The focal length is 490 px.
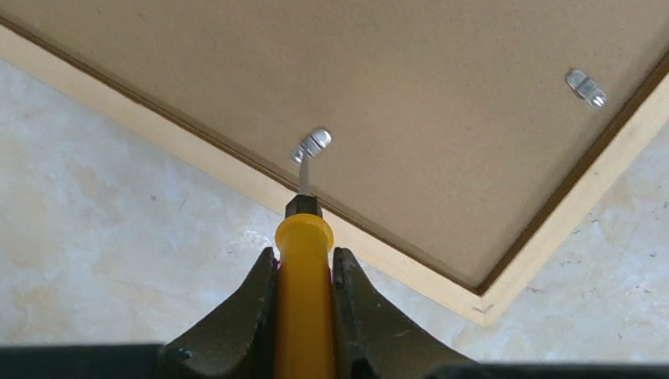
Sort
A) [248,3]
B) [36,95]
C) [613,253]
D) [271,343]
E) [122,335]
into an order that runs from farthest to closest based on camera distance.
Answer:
1. [122,335]
2. [613,253]
3. [36,95]
4. [248,3]
5. [271,343]

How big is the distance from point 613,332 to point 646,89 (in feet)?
0.460

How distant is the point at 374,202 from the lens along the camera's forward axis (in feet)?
0.828

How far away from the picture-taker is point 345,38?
0.226 m

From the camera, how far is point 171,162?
0.839ft

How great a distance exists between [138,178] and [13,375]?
242mm

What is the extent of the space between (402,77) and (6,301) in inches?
10.40

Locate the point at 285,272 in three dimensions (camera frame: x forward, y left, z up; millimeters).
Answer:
(125, 13, -21)

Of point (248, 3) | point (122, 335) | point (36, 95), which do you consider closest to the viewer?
point (248, 3)

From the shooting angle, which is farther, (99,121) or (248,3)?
(99,121)

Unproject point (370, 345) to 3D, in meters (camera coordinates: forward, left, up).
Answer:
(0.083, -0.006, -0.026)

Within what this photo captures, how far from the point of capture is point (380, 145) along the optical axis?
0.796 ft

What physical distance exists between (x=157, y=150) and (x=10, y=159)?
82 mm

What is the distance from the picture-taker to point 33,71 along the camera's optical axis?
0.240 m

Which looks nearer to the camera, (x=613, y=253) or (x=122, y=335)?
(x=613, y=253)

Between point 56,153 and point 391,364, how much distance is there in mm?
244

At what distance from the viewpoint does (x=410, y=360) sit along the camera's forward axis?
7.6cm

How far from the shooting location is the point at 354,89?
23.4 cm

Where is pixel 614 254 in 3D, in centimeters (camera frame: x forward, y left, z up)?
(27.0, -15.1, -3.5)

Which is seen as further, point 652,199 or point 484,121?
point 652,199

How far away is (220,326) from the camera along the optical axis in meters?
0.089

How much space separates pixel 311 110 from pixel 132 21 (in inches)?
3.67

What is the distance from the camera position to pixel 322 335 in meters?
0.107
